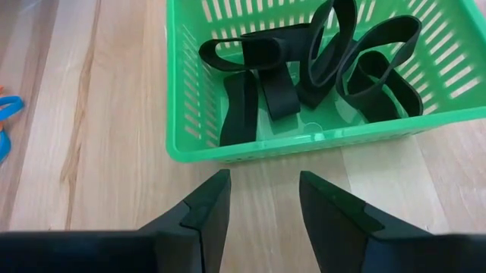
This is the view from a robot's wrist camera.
Operator check: the green basket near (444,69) left or right of TCP? Tell me briefly.
Going by the photo, right.

Estimate how much forward motion is left before the fingertips draw even with the green basket. Answer in a sentence.
It's 3.8 centimeters.

Up or down from the gripper's aim in the wrist cam: how far to the green basket? Answer in a sentence.
Offset is 4.4 centimeters up.

